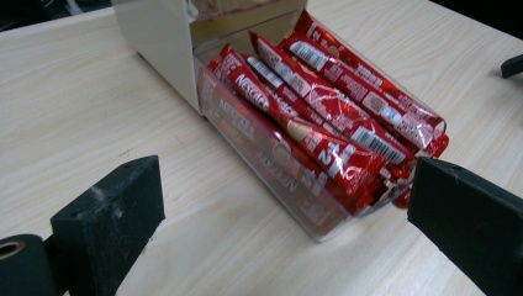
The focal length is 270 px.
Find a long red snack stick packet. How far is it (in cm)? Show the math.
Position in the image: (307, 27)
Opposite edges: (299, 20), (435, 126)
Size in the image = √((435 − 299)² + (126 − 20)²) = 172 px
True size ≈ 14.7 cm
Distance = focal length × true size / size in the image = 270 × 14.7 / 172 = 23.1 cm
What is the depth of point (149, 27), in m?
0.23
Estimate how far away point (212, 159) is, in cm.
23.3
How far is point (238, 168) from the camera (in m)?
0.23
